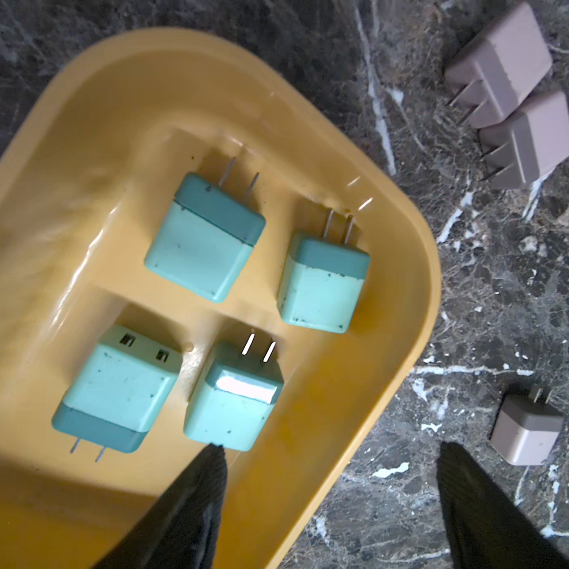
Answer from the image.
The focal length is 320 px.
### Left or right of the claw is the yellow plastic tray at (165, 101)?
Left

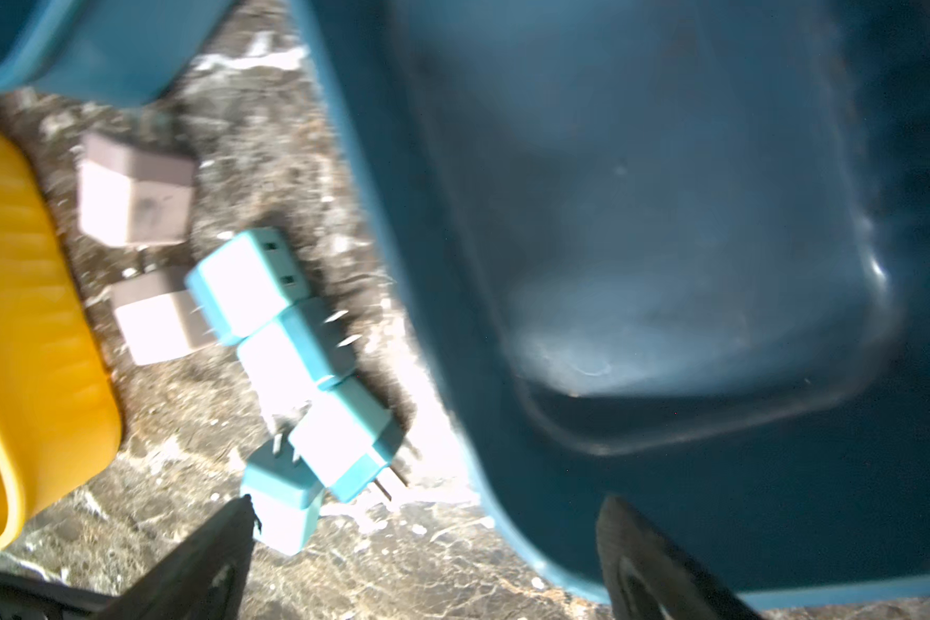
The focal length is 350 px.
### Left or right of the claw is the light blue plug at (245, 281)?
Left

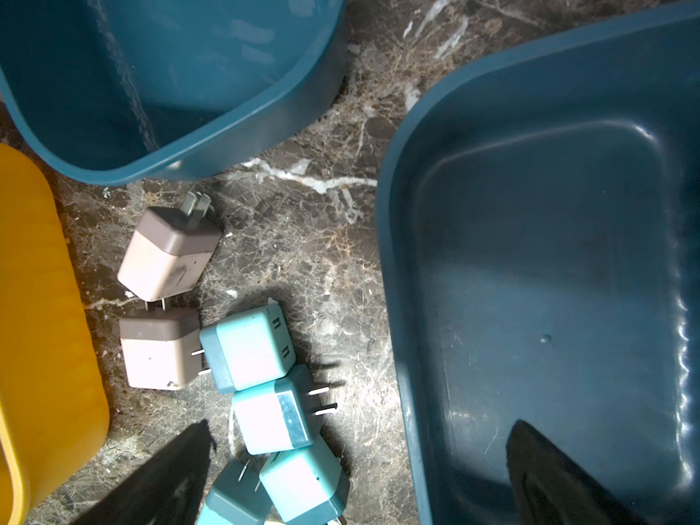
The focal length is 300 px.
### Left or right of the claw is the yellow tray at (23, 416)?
Left

